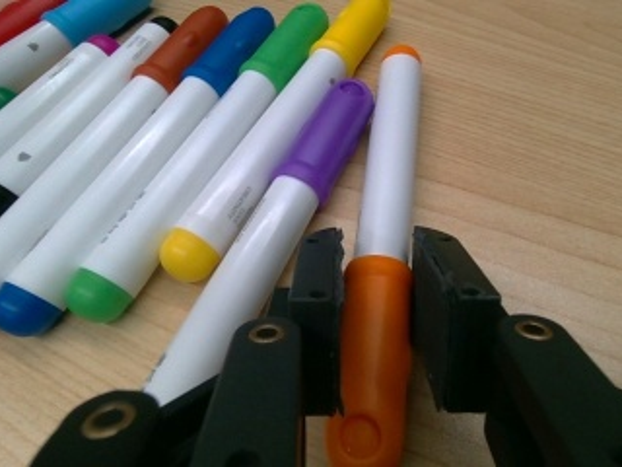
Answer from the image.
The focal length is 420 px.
Operator: Would you say the orange marker located at (387, 176) lies more than 14 centimetres from where the camera is? (Y/N)
Robot: N
Operator: How far is the orange marker located at (387, 176) to the purple marker located at (319, 154) in centimetres? A rough figure will do. Don't use digits.
Robot: three centimetres
Operator: For the log: distance between the surface at (615, 86) and the surface at (362, 318) in centimetres? A rough figure will do. Don't use digits.
Robot: fourteen centimetres
